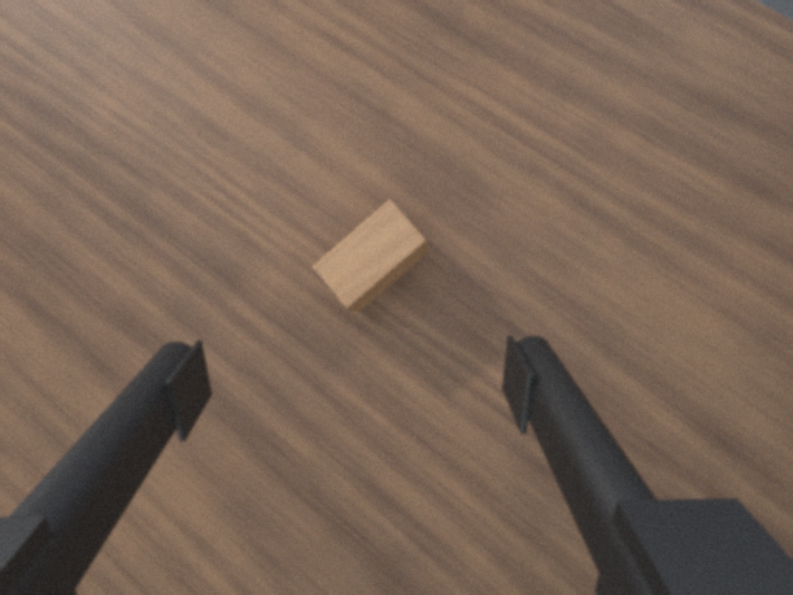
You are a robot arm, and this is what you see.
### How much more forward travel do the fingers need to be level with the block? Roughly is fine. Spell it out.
Four inches

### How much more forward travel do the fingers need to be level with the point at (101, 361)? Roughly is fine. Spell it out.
Five inches

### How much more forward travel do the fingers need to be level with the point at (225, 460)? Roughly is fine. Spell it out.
Three inches

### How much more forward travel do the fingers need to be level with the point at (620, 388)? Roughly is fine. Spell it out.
Three inches

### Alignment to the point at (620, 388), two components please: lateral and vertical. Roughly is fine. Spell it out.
Six inches right / three inches down

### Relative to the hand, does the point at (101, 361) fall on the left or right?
Left

